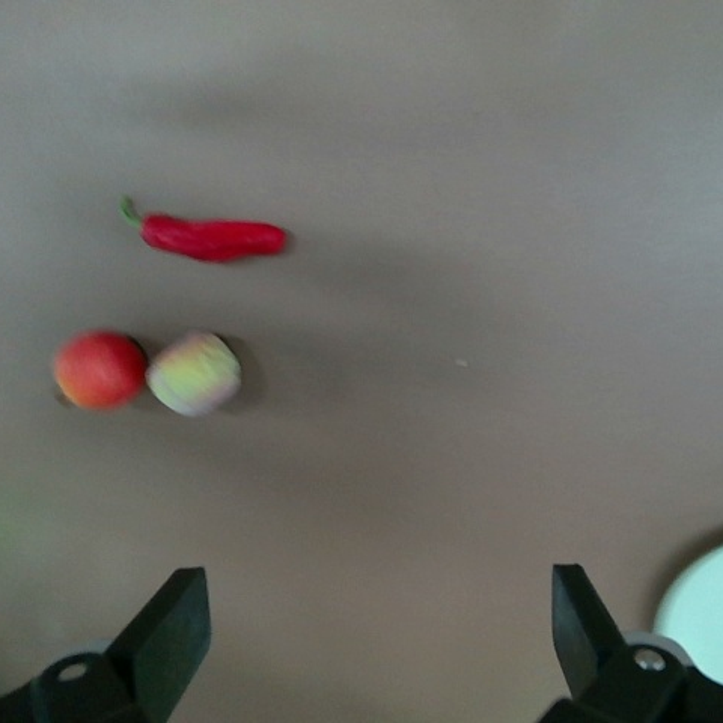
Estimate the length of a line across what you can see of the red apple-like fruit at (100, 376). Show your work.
True size ≈ 7.7 cm
Endpoints: (100, 330), (100, 408)
Apparent size = 408 − 330 = 78 px
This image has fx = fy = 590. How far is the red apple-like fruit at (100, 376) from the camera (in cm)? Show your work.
Distance = focal length × true size ÷ apparent size = 590 × 7.7 ÷ 78 = 58.2 cm
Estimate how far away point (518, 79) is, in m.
0.474
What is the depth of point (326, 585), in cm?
62.8
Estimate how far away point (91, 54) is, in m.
0.547
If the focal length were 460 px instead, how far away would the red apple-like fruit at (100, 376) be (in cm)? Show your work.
Distance = focal length × true size ÷ apparent size = 460 × 7.7 ÷ 78 = 45.4 cm
